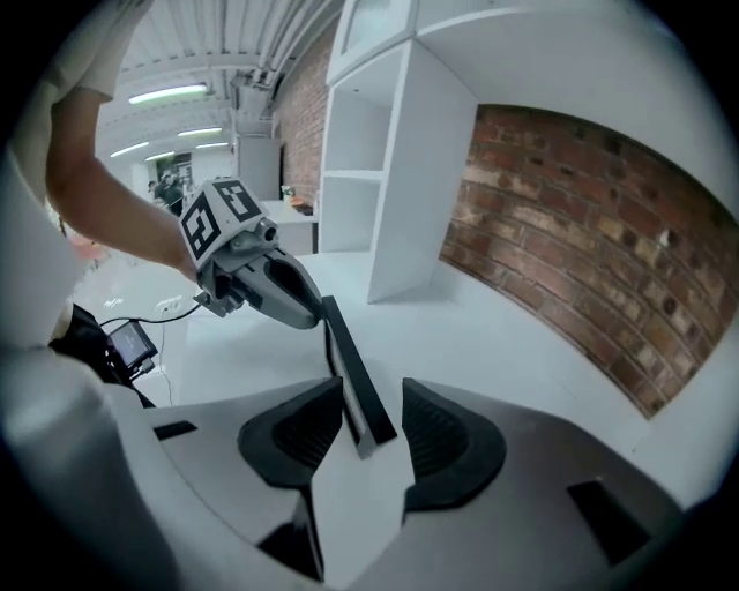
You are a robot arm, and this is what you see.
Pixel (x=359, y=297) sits 39.3 centimetres from the camera.
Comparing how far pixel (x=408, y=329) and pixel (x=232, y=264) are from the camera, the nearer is pixel (x=232, y=264).
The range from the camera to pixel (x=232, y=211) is 13.9 centimetres.
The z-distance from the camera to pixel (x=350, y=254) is 56.9 centimetres.
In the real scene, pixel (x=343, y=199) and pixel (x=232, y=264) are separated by 42.8 centimetres, point to point.
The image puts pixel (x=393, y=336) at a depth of 31.4 centimetres.
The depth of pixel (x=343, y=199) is 48.5 centimetres.
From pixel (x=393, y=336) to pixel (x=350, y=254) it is 34.7 centimetres.
